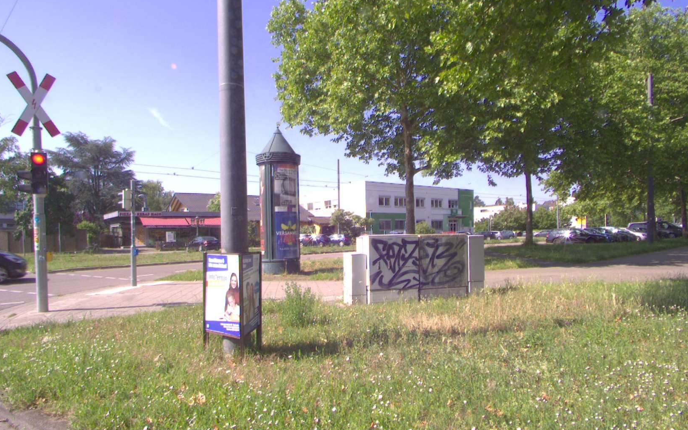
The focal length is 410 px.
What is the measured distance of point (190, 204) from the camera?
5591cm

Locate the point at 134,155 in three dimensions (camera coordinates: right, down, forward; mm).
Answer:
(-36475, -9855, 71962)

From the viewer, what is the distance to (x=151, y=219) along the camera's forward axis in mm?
45228

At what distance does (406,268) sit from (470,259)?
61.2 inches

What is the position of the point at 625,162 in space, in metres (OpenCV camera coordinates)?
(16.28, -2.89, 24.47)

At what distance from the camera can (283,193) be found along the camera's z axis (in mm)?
15426

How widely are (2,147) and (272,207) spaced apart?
126ft

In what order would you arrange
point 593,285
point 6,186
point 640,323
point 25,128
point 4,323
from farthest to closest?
point 6,186
point 593,285
point 25,128
point 4,323
point 640,323

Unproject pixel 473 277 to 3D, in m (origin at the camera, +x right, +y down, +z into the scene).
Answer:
(2.85, 1.33, 9.13)

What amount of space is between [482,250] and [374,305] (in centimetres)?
275

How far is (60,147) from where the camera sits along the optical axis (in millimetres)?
63626

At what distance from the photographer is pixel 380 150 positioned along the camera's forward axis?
78.3 feet

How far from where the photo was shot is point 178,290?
460 inches

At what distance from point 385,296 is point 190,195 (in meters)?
56.2

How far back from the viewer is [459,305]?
7.59 metres

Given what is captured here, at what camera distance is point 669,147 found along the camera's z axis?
28.0m

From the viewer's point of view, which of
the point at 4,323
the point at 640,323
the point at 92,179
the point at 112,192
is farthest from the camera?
the point at 92,179

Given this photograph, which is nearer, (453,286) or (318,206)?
(453,286)

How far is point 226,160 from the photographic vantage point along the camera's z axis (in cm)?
465

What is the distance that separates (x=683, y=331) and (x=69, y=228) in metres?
47.1

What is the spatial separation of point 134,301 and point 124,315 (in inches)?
79.5

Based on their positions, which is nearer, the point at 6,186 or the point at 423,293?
the point at 423,293

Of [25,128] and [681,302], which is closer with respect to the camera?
[681,302]
